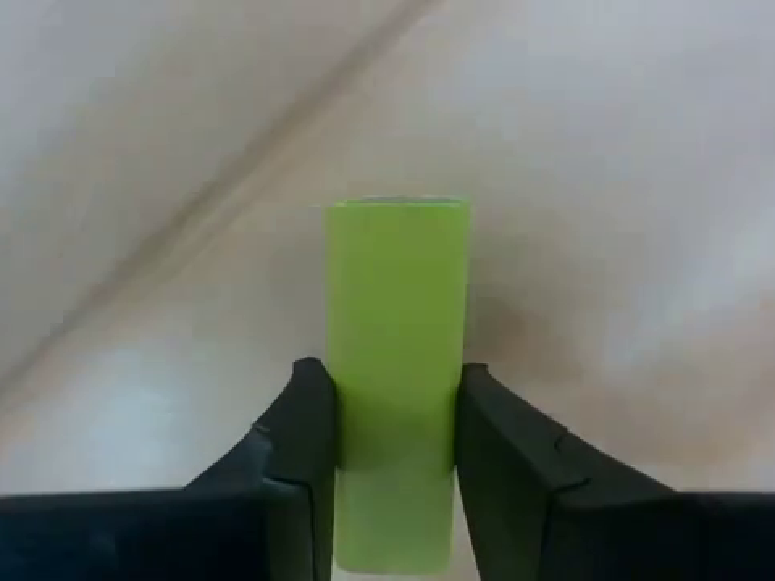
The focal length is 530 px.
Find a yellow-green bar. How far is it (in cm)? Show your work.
Pixel: (396, 236)
Endpoints: (338, 386), (456, 386)
Size in the image = 456 - 338 = 118 px
Physical size: about 2.1 cm
Distance from the camera = focal length * physical size / size in the image = 530 * 2.1 / 118 = 9.4 cm
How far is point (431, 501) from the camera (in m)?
0.098
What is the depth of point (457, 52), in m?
0.108
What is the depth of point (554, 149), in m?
0.115
